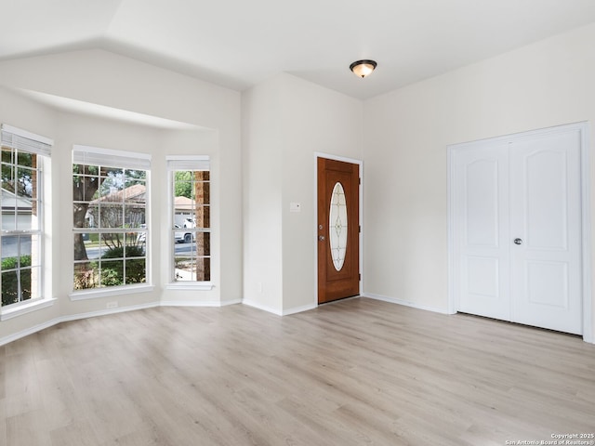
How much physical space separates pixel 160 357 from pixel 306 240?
2.44m

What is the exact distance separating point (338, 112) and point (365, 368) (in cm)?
380

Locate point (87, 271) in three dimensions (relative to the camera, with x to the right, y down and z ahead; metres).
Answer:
(-2.82, 0.66, 4.68)

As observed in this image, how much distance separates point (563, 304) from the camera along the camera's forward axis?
3787mm

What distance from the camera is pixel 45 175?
168 inches

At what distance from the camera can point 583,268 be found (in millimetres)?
3629

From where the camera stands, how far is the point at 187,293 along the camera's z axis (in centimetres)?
521

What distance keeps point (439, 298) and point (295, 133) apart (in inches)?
119

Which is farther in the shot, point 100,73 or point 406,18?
point 100,73

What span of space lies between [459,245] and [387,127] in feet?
6.87

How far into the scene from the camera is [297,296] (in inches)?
191

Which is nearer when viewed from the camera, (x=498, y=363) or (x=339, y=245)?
(x=498, y=363)

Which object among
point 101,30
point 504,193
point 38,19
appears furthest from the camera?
point 504,193

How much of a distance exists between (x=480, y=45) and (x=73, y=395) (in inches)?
204

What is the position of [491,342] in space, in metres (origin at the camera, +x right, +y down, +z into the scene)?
(2.01, 1.24, 3.61)

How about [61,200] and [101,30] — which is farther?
[61,200]

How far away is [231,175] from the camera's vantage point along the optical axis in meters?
5.29

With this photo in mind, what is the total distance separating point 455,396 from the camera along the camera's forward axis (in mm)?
2512

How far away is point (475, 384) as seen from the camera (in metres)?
2.70

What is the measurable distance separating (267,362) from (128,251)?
300 centimetres

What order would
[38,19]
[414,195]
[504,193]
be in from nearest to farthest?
[38,19] → [504,193] → [414,195]

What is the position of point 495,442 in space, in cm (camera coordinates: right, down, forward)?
(113, 125, 198)

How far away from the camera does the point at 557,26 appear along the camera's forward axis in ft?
11.8
